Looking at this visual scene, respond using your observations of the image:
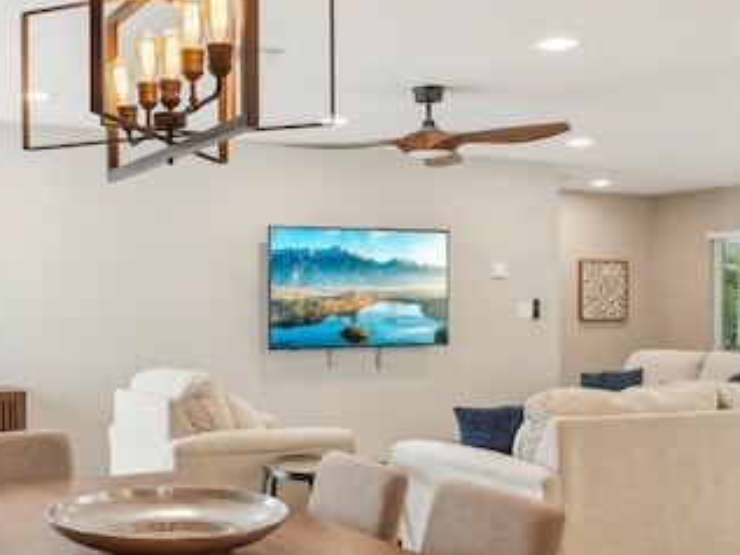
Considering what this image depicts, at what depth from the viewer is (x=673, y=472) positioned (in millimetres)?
3970

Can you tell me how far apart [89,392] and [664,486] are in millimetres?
3433

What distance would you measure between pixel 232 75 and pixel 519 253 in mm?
5703

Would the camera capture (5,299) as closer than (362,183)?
Yes

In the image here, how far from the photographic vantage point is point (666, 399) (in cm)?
403

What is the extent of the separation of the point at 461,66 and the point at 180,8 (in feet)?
9.11

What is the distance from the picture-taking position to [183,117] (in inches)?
87.5

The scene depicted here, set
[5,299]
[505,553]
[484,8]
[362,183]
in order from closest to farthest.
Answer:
[505,553], [484,8], [5,299], [362,183]

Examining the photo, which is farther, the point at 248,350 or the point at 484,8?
the point at 248,350

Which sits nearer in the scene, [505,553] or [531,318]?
[505,553]

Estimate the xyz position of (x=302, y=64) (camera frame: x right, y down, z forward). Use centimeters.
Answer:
(-32, -98, 453)

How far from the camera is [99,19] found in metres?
1.93

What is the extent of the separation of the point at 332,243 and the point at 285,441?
103 inches

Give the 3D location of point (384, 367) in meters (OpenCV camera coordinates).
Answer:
(0.09, 0.64, 6.99)

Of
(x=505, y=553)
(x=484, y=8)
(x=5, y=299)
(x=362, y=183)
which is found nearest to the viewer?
(x=505, y=553)

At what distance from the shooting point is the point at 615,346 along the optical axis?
957cm

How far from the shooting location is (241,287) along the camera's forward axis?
6.44m

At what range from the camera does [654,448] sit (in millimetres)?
3919

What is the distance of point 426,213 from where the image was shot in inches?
286

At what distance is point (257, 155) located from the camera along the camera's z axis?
656 centimetres

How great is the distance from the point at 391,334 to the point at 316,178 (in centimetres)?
122

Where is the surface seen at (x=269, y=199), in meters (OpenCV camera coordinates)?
(-0.68, -0.53, 6.58)

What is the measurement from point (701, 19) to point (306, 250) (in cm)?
317
